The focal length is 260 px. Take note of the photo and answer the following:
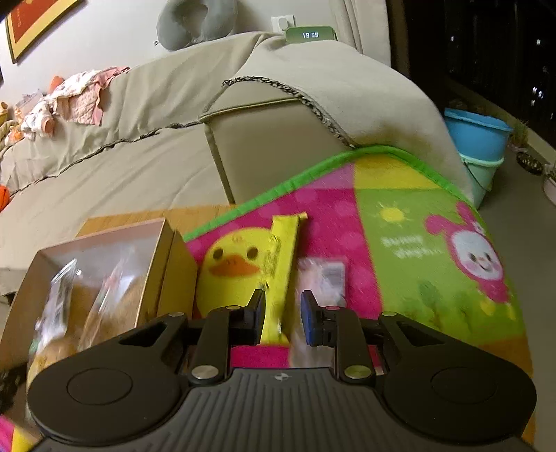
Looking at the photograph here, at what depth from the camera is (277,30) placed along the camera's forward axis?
0.777 m

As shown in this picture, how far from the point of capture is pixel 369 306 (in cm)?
19.1

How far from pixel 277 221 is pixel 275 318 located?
101mm

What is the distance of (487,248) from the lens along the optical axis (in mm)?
216

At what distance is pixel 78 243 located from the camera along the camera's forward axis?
8.23 inches

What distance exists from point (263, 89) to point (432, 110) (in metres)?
0.180

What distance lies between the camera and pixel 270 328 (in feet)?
0.581

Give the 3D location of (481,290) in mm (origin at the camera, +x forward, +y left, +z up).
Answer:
(178, -179, -49)

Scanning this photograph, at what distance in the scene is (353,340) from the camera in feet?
0.237

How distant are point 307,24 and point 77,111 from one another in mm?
998

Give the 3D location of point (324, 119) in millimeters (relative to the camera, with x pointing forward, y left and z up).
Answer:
(229, -40, 112)

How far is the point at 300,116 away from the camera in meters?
0.240

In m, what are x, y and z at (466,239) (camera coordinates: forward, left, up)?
(0.222, -0.193, -0.004)

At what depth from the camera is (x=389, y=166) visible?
0.271 m

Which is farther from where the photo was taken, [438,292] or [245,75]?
[245,75]

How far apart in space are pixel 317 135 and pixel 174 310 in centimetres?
21.2

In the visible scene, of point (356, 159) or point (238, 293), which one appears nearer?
point (238, 293)

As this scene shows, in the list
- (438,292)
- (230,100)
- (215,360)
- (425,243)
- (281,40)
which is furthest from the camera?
(281,40)

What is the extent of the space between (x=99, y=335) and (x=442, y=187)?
1.277 ft

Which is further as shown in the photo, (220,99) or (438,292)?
(220,99)

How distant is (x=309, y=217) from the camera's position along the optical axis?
27.2 cm

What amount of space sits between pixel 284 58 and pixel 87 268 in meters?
0.398

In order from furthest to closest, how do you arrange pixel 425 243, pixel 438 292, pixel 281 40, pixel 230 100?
1. pixel 281 40
2. pixel 230 100
3. pixel 425 243
4. pixel 438 292
